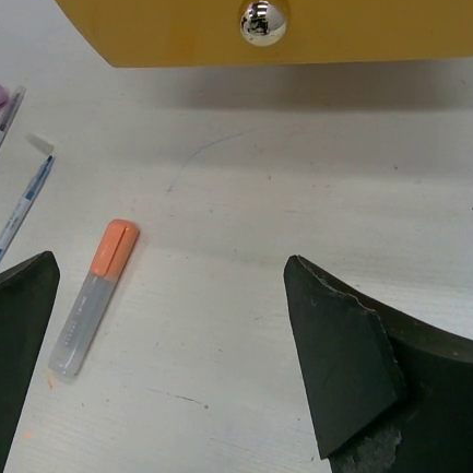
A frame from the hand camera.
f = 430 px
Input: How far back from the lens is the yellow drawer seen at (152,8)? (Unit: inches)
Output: The camera is 8.1 inches from the yellow drawer seen at (152,8).
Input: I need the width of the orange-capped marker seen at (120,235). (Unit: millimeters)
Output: Something like 23 millimeters.
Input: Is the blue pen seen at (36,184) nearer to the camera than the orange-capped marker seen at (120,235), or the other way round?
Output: Closer: the orange-capped marker
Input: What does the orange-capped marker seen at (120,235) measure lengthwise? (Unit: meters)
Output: It's about 0.119 meters long.
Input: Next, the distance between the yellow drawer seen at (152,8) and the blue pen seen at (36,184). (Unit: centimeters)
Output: That's roughly 22.5 centimeters.
